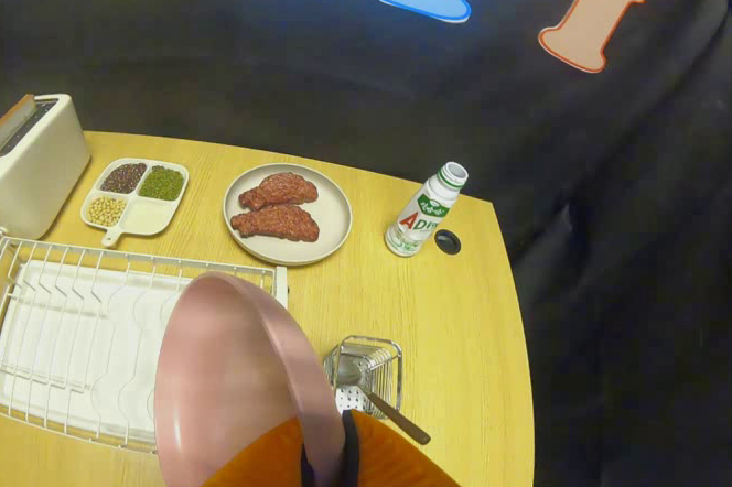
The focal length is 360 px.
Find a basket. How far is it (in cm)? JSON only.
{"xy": [377, 358], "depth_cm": 41.1}
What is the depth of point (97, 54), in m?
0.41
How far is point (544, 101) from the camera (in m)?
0.49
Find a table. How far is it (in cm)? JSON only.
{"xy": [455, 325], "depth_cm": 53.4}
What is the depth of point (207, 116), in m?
0.57
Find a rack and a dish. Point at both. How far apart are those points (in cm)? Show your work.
Rack: at (56, 336), depth ~ 36.3 cm
Dish: at (327, 244), depth ~ 54.7 cm
Difference in the image plane ~ 38.1 cm
Depth difference = 54.7 - 36.3 = 18.4 cm
Straight-line distance = sqrt(difference in the image plane**2 + depth difference**2) = sqrt(38.1**2 + 18.4**2) = 42.3 cm
